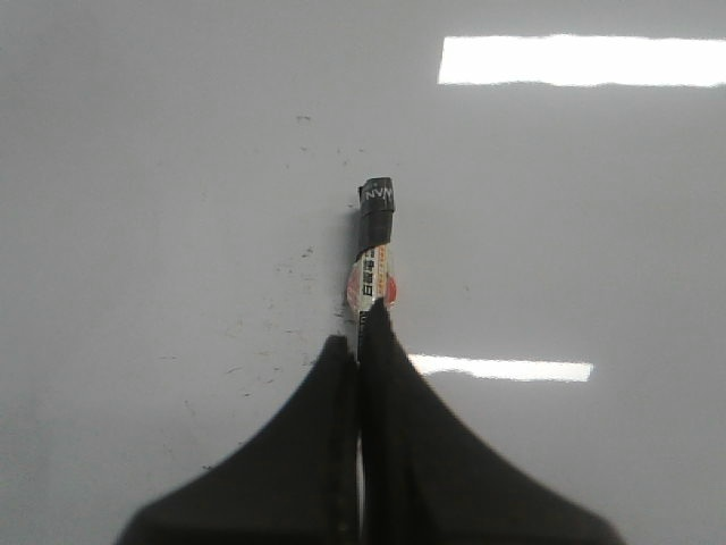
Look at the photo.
Do you think the point at (99, 474) or the point at (332, 417) is closer to the camera?
[A] the point at (332, 417)
[B] the point at (99, 474)
=> A
Tell me how far it is between the point at (99, 474) and the point at (81, 232).
[A] 0.07 meters
[B] 0.15 meters
[C] 0.05 meters
[D] 0.10 meters
=> B
How far away does the point at (273, 214) sit from the point where this was shot?
[A] 0.36 meters
[B] 1.03 meters
[C] 0.61 meters
[D] 1.75 meters
=> A
Please compute the straight-line distance between the point at (273, 214) and the point at (19, 391).
[A] 0.08 meters
[B] 0.18 meters
[C] 0.12 meters
=> B
What's the camera's distance to the point at (19, 391)?
[A] 0.71 meters
[B] 0.33 meters
=> B
Compute the norm of the vector from the point at (266, 249) to the point at (332, 417).
[A] 0.27 meters
[B] 0.43 meters
=> A
